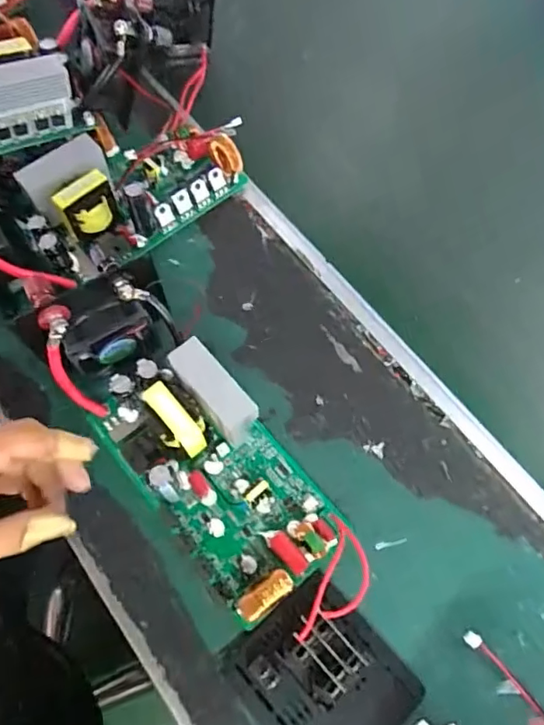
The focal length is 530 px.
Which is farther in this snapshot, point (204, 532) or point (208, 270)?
point (208, 270)

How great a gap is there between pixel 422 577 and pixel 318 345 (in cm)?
18.3

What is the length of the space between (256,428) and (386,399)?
0.10 meters

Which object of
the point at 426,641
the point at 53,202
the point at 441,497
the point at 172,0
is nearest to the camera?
the point at 426,641

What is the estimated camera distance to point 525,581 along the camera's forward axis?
14.11 inches

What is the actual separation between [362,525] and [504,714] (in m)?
0.14

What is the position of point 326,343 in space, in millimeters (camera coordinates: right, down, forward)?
(44, -15, 425)

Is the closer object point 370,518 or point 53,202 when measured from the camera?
point 370,518

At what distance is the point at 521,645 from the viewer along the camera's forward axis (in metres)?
0.35

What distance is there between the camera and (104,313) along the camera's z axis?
36.3cm

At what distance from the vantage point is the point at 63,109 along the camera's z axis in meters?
0.44

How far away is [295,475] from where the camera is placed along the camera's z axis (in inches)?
14.97

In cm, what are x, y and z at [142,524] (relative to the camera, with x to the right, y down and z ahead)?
(-8.9, 11.1, 36.4)

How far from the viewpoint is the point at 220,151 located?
462 mm

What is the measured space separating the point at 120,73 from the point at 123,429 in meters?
0.29

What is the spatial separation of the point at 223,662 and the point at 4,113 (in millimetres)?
430

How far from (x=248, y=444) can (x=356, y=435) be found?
0.08 m

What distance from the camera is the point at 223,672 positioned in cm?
33.4

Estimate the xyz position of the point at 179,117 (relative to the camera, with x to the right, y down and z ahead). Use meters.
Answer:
(-0.088, -0.232, 0.504)

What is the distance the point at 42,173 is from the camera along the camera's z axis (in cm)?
42.3

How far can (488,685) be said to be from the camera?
1.102 feet

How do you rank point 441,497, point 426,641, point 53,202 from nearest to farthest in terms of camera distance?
point 426,641
point 441,497
point 53,202

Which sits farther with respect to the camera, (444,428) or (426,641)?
(444,428)
